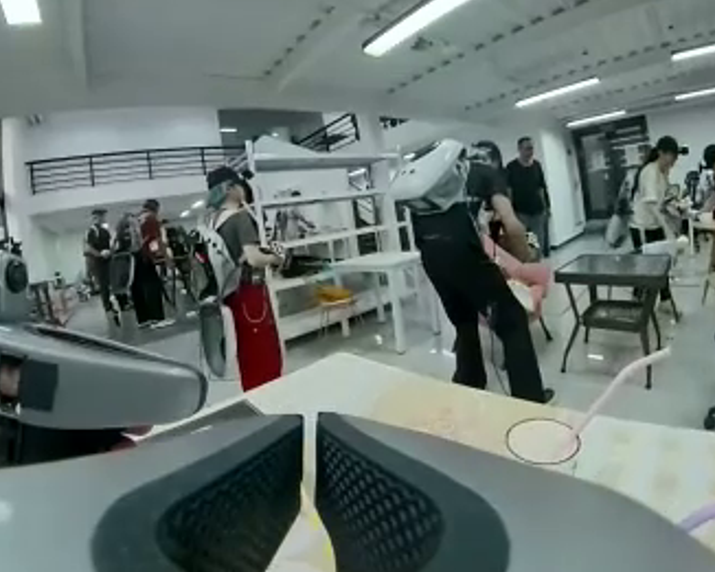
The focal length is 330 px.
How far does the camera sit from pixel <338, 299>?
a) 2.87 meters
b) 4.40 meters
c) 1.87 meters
a
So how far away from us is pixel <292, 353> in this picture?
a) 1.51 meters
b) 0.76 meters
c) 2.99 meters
c
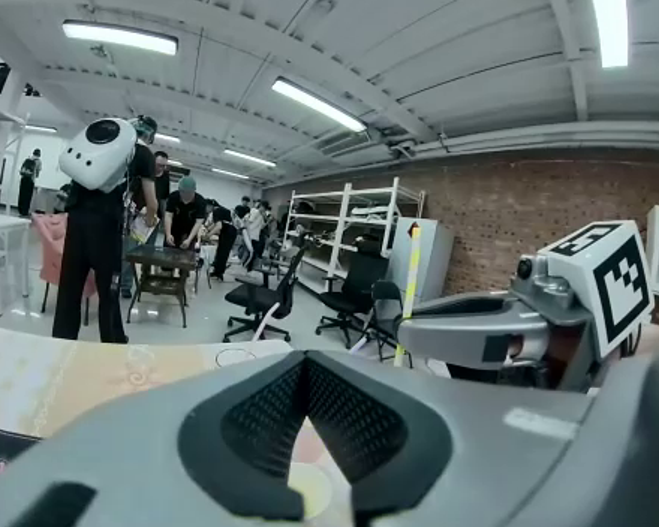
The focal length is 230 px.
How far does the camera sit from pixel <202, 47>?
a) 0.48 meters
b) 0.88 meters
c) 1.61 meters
c
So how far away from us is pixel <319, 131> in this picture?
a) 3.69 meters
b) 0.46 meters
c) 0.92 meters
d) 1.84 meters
a
